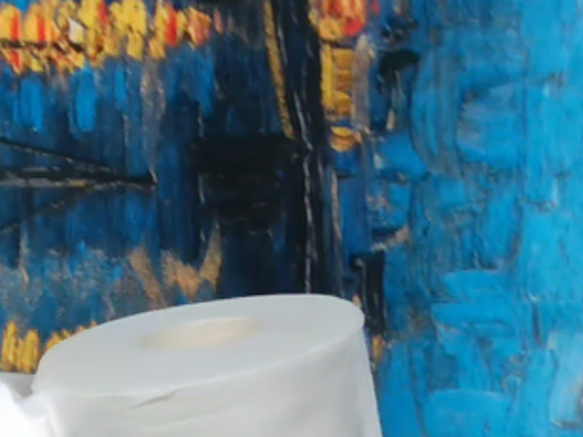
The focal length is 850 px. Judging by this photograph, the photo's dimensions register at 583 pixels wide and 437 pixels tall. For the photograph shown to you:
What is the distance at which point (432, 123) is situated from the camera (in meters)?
0.347

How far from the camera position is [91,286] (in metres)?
0.350

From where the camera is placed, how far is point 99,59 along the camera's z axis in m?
0.342

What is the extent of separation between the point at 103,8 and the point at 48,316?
129mm

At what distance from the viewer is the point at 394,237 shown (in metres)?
0.348

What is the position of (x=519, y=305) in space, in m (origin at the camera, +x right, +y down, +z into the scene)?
(0.092, 0.035, 0.353)

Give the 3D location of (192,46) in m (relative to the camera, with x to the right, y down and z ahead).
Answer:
(-0.040, -0.069, 0.342)

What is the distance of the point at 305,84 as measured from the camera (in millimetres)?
345

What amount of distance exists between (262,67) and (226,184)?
0.161 feet

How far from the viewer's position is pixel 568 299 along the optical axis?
0.354 m

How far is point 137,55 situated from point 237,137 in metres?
0.052

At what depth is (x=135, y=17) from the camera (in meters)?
0.341

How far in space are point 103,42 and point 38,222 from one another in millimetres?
78

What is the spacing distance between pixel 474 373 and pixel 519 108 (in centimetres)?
10.8

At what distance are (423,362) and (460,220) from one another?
0.199 ft

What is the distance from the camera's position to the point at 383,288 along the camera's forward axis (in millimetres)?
352

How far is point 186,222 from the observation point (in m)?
0.348

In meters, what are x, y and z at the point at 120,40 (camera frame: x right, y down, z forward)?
(-0.069, -0.071, 0.341)
